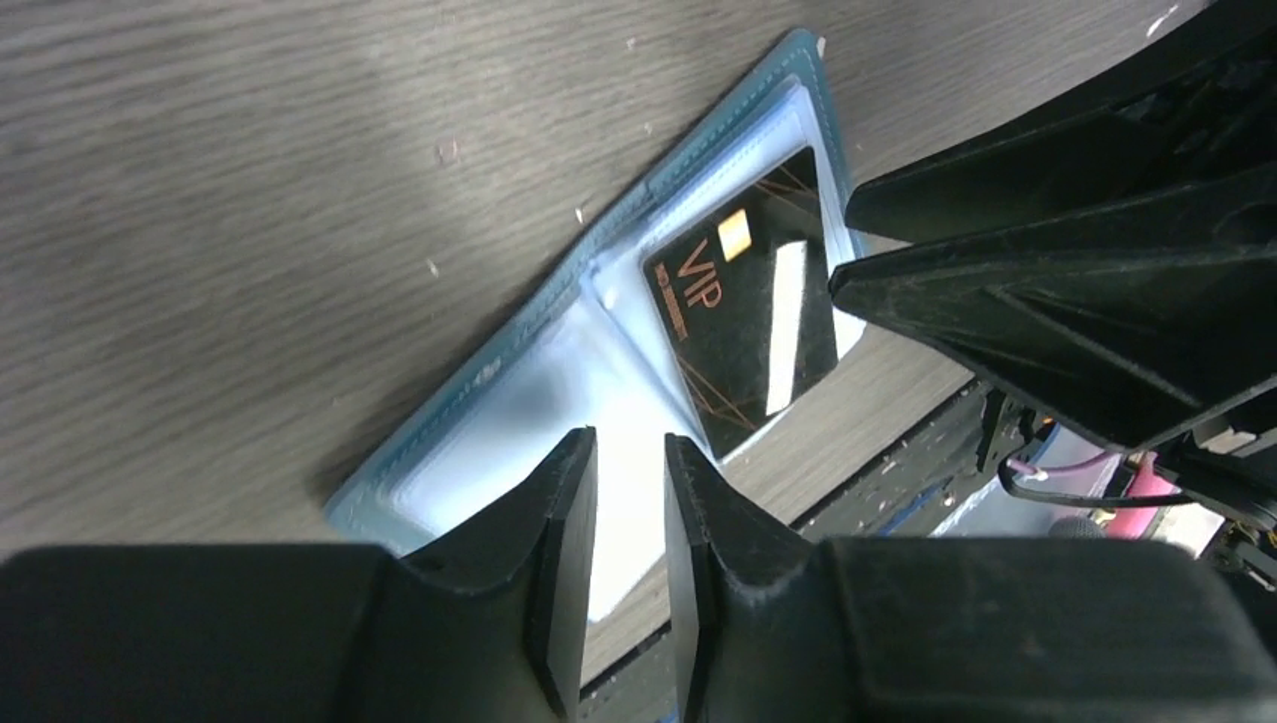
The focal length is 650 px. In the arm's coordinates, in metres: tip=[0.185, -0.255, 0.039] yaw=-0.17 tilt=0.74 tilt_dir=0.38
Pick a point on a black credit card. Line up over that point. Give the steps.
Black credit card: at (738, 274)
Spot straight below the gripper: (583, 411)
Offset right in the picture: about 0.044 m
Offset up in the picture: about 0.028 m
Picture right, in the arm's axes = (cos(yaw), sin(yaw)) = (cos(-0.17), sin(-0.17)) = (0.986, -0.169)
Picture up, in the arm's axes = (-sin(yaw), cos(yaw)) = (0.169, 0.986)
Move = offset right * picture right + offset up * picture up = 0.044 * (0.986, -0.169) + 0.028 * (0.169, 0.986) = (0.048, 0.020) m
New position = tip + move = (0.185, -0.255) + (0.048, 0.020) = (0.233, -0.235) m
Distance to move = sqrt(0.048^2 + 0.020^2) = 0.052 m
Lined up before moving (within 0.02 m)? 0.052 >= 0.02, so no
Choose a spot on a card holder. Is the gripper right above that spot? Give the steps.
Card holder: at (672, 338)
Spot straight below the gripper: (583, 411)
Offset right in the picture: about 0.025 m
Offset up in the picture: about 0.014 m
Picture right, in the arm's axes = (cos(yaw), sin(yaw)) = (cos(-0.17), sin(-0.17)) = (0.986, -0.169)
Picture up, in the arm's axes = (-sin(yaw), cos(yaw)) = (0.169, 0.986)
Move = offset right * picture right + offset up * picture up = 0.025 * (0.986, -0.169) + 0.014 * (0.169, 0.986) = (0.027, 0.010) m
New position = tip + move = (0.185, -0.255) + (0.027, 0.010) = (0.212, -0.245) m
Distance to move = sqrt(0.027^2 + 0.010^2) = 0.029 m
Lined up (within 0.02 m)? 0.029 >= 0.02, so no
